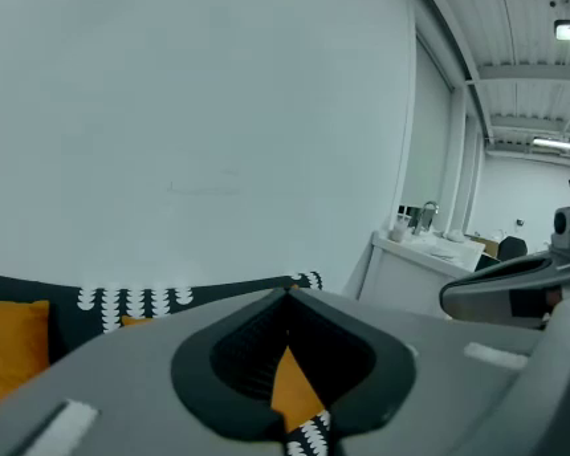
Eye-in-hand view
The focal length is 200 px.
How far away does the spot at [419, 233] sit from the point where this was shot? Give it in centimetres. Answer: The spot at [419, 233] is at a depth of 123.5 centimetres.
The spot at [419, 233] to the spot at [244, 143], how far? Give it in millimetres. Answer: The direct distance between the spot at [419, 233] and the spot at [244, 143] works out to 1301 millimetres.
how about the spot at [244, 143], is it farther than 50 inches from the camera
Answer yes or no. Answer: no
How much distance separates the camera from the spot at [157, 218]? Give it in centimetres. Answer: The spot at [157, 218] sits 46.4 centimetres from the camera.
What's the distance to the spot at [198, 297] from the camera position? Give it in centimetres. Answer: From where the picture was taken, the spot at [198, 297] is about 54.6 centimetres away.
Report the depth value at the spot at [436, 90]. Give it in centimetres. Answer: In camera coordinates, the spot at [436, 90] has a depth of 148.9 centimetres.
